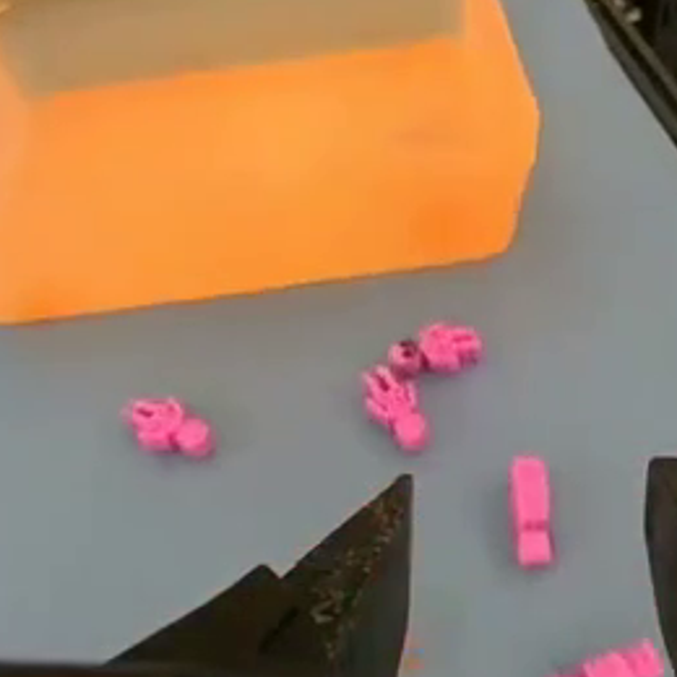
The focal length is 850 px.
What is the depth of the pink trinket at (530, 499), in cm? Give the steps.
Actual size: about 3.7 cm
Endpoints: (529, 456), (533, 568)
Size in pixels = sqrt((533 - 529)^2 + (568 - 456)^2) = 112 px
Depth = focal length * actual size / size in pixels = 850 * 3.7 / 112 = 28.1 cm
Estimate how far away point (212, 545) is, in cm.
28.9
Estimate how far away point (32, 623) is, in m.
0.28
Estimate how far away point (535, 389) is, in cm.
32.0
